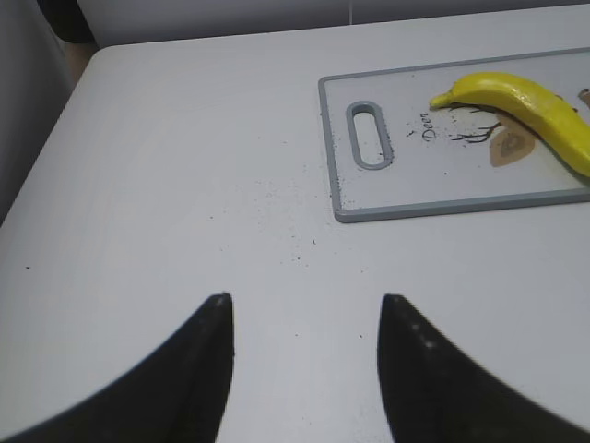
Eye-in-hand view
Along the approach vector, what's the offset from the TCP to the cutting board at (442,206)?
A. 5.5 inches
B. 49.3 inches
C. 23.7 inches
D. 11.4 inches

D

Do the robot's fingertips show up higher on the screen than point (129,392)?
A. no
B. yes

B

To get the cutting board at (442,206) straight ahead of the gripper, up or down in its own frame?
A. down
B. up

A

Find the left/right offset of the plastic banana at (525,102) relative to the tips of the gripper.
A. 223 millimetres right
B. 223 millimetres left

A

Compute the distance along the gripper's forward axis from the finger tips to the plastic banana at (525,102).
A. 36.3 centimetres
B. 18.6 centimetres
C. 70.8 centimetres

A

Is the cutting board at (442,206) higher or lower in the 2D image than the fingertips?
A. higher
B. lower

A

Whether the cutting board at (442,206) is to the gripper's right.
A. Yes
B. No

A

